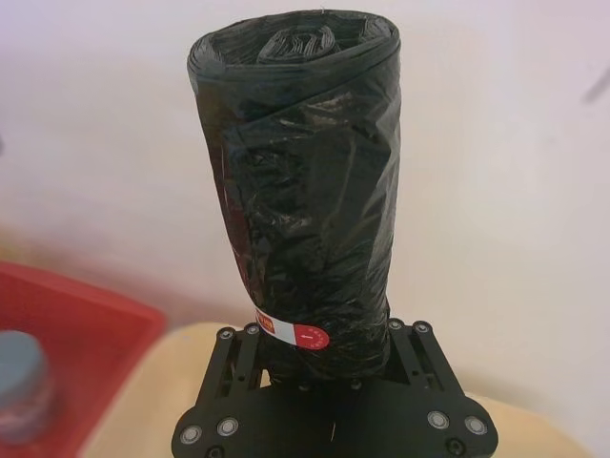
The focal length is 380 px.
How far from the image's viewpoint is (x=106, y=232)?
0.335 metres

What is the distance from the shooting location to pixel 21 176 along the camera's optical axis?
315 mm

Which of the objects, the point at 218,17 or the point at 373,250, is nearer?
the point at 373,250

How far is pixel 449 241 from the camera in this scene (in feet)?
0.819

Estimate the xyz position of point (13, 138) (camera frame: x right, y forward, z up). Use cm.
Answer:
(-23.1, 29.2, 7.1)

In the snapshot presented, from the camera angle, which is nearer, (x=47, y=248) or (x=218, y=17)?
(x=218, y=17)

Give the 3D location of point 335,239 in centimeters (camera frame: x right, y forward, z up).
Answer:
(0.7, 8.7, -0.2)

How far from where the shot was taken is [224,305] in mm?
354

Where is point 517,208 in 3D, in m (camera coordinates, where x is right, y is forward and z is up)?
(0.127, 0.225, 0.012)

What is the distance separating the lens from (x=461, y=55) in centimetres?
18.5

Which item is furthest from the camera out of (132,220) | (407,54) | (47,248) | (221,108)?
(47,248)

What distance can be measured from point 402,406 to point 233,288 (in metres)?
0.251

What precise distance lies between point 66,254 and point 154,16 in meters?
0.260

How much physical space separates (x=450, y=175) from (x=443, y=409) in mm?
153

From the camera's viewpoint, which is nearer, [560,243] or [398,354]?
[398,354]

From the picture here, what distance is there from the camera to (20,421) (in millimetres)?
263

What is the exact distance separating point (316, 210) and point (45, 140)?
11.62 inches

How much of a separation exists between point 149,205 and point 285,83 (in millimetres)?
267

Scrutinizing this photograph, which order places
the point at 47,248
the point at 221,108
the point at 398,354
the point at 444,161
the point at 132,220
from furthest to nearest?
the point at 47,248 → the point at 132,220 → the point at 444,161 → the point at 398,354 → the point at 221,108

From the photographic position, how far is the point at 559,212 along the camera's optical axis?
0.720 ft

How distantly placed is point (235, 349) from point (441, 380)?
0.238ft

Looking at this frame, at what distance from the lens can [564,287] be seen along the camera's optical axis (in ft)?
0.813

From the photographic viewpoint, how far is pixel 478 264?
254 mm
